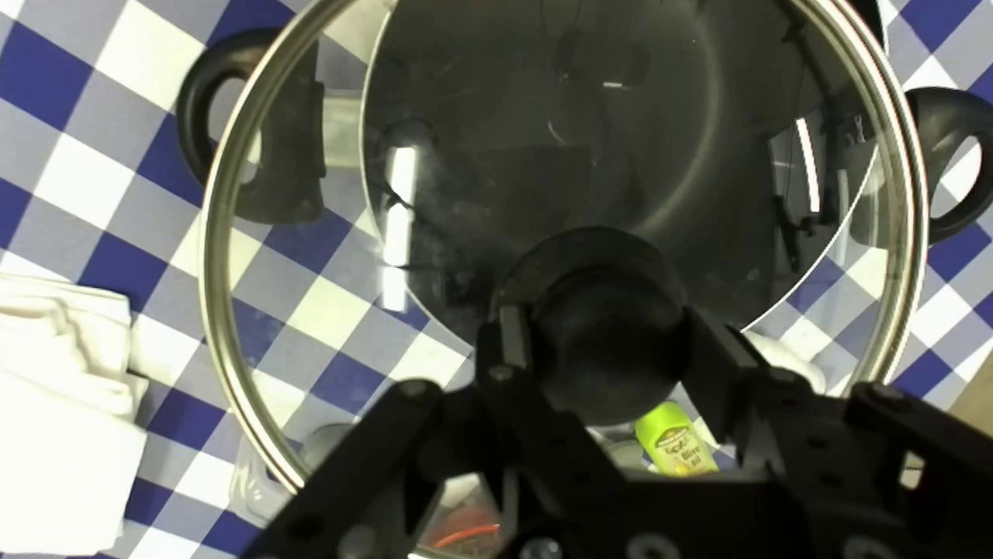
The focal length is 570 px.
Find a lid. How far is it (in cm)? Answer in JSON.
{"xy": [484, 125], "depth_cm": 19.4}
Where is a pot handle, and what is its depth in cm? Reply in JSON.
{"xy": [953, 115], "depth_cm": 26.8}
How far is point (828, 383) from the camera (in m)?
0.482
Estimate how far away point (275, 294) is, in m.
0.379
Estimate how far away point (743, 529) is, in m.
0.087
